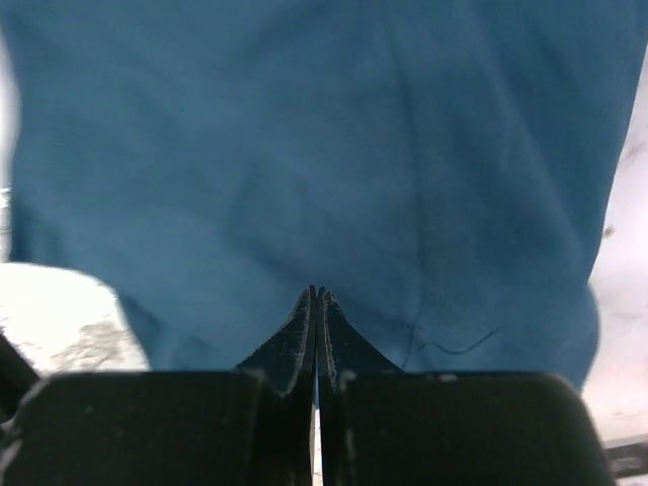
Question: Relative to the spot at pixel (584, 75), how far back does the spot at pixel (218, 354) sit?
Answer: 6.5cm

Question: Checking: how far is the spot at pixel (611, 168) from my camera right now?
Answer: 16.4cm

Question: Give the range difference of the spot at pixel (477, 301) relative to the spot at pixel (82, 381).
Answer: 16.5cm

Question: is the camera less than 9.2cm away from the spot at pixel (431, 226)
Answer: No

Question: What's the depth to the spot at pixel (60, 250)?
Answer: 17.9cm

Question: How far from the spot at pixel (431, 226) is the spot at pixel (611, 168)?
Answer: 7.7cm

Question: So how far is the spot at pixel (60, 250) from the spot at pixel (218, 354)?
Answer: 9.2cm

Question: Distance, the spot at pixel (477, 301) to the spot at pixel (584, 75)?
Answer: 10.7cm

